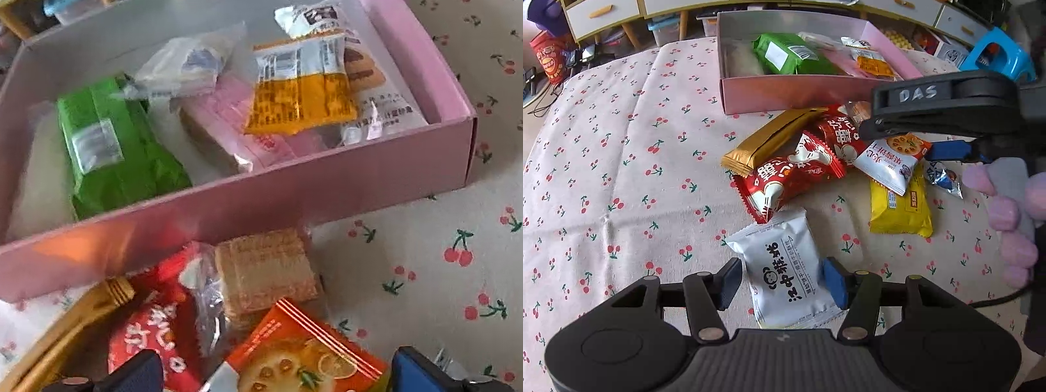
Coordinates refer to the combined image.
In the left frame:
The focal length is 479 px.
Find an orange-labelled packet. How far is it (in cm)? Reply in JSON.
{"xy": [304, 82], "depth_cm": 21.2}
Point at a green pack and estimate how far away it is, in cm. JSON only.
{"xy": [112, 146], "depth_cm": 20.6}
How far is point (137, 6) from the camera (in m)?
0.300
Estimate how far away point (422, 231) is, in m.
0.204
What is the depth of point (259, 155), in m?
0.210
